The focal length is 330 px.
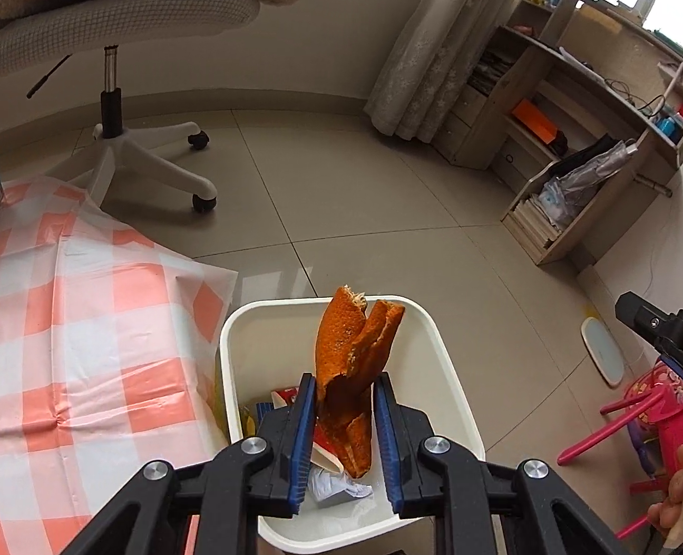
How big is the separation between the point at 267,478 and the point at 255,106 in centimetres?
135.2

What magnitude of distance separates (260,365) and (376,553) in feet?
1.211

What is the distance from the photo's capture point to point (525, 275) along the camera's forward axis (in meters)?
0.996

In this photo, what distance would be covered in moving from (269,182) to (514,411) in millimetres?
865

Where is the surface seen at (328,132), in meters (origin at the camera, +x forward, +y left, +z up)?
(1.177, 0.051, 0.565)

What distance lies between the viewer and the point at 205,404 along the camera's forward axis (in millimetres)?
237

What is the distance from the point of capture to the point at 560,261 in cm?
118.1

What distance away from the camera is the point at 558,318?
3.002 ft

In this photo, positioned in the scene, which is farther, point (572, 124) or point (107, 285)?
point (572, 124)

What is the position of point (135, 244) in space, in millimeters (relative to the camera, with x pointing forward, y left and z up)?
(317, 234, 42)

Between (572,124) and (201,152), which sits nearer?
(201,152)

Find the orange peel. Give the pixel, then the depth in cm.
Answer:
[352, 371], 10.7 cm

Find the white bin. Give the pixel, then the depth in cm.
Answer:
(450,377), 31.0 cm

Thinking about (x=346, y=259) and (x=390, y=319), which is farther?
(x=346, y=259)

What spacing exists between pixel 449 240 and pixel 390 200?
0.219 metres

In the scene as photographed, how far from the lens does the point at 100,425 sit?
182 mm

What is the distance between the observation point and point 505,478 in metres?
0.063

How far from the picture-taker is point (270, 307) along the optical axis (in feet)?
0.985

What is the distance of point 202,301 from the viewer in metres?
0.347
